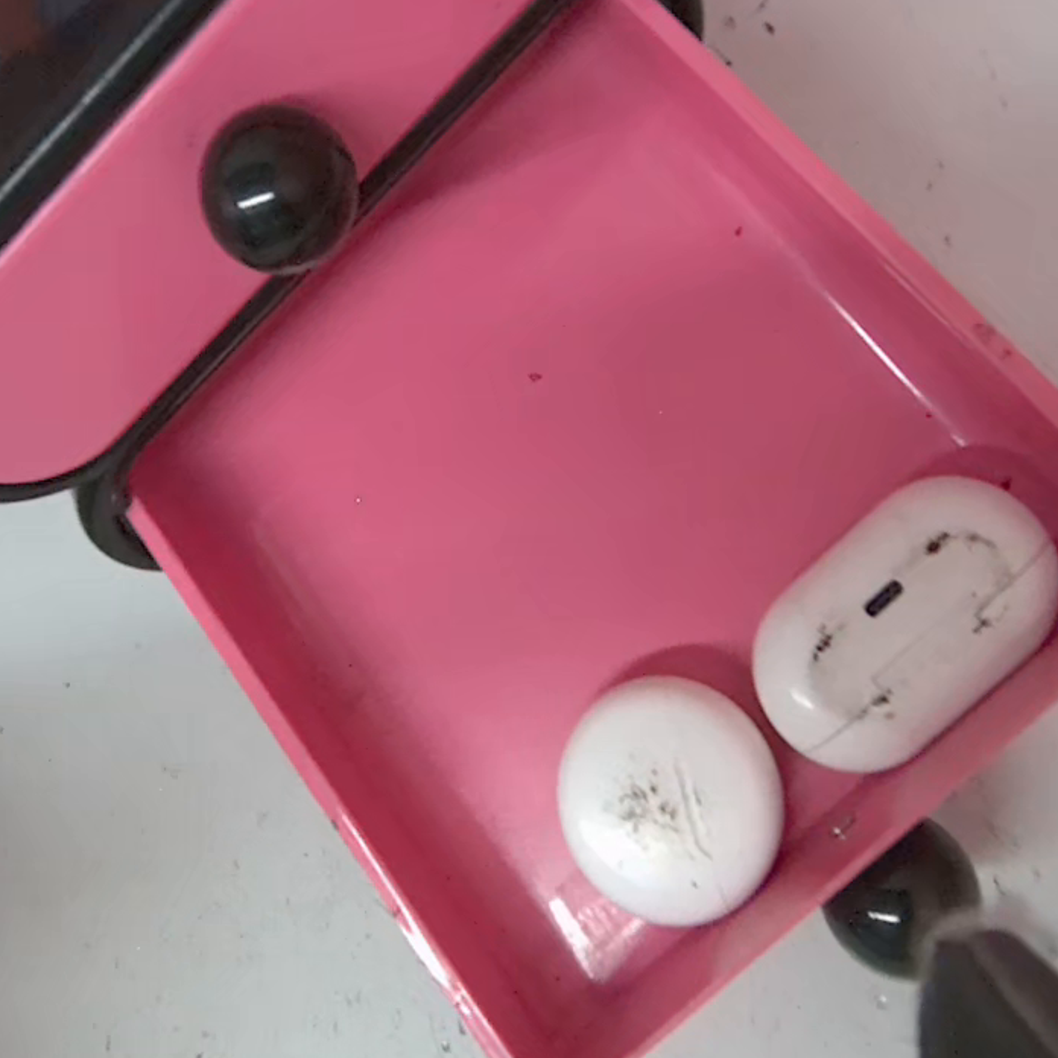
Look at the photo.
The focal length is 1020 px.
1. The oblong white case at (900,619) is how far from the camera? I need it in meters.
Somewhere near 0.211 meters.
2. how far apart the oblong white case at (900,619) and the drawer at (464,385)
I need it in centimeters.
~11.7 centimeters
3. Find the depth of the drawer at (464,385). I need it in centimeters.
It's 27.0 centimeters away.
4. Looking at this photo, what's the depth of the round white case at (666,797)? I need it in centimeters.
Roughly 22.3 centimeters from the viewpoint.
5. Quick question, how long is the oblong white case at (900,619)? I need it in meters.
close to 0.067 meters
